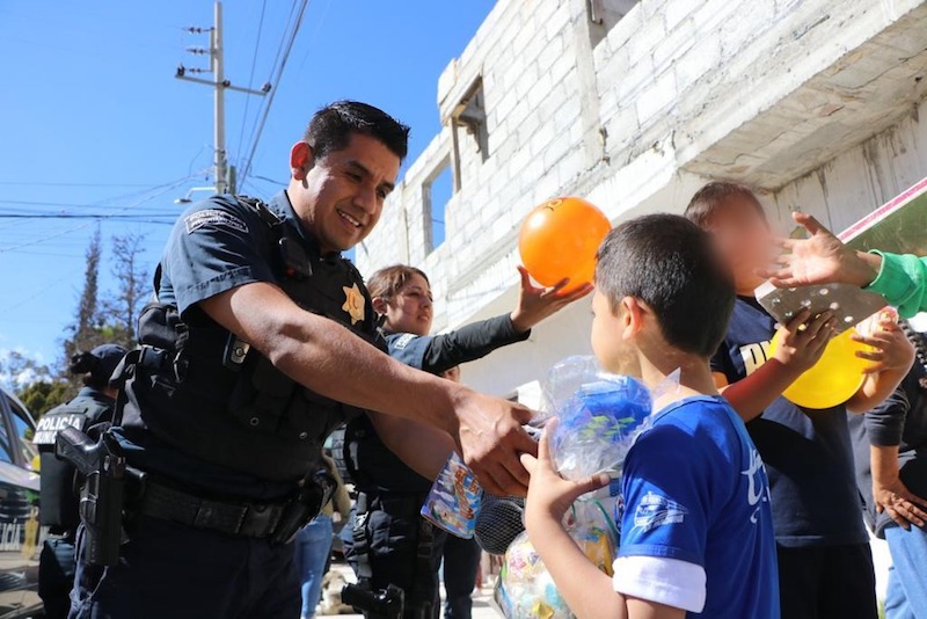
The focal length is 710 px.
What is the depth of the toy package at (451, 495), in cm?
146.4
